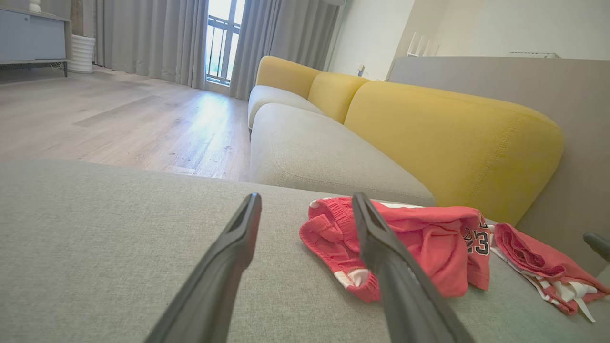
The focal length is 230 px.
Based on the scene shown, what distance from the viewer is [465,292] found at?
0.248 metres

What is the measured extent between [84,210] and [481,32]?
1.970 m

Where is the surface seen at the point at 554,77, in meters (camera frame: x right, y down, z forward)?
(0.896, -0.375, 0.778)

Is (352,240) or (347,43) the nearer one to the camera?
(352,240)

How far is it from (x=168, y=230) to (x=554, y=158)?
40.90 inches

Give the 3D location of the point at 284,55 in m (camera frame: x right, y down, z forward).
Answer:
(-0.295, -1.827, 3.330)

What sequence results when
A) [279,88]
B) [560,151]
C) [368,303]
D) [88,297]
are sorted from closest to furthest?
[88,297]
[368,303]
[560,151]
[279,88]

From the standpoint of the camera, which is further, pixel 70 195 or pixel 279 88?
pixel 279 88

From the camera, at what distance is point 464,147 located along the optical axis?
74.3 cm

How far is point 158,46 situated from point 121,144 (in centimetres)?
257.7

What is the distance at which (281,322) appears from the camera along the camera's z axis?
0.188 meters

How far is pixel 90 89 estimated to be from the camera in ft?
6.273

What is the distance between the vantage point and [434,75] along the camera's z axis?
4.452 feet

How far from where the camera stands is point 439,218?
264 mm

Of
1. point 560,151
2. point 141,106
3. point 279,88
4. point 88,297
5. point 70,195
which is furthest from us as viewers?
point 279,88

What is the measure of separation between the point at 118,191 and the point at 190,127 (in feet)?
5.232

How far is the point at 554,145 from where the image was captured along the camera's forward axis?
67.2cm

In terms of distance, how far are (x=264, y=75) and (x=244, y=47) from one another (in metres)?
0.966

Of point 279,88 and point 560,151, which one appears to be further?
point 279,88

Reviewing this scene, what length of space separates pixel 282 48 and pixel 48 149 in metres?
3.033

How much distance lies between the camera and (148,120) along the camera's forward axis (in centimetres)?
162.8

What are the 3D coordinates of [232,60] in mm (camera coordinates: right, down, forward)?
(-1049, -1770, 3358)

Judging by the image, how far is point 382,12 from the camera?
205.2 centimetres
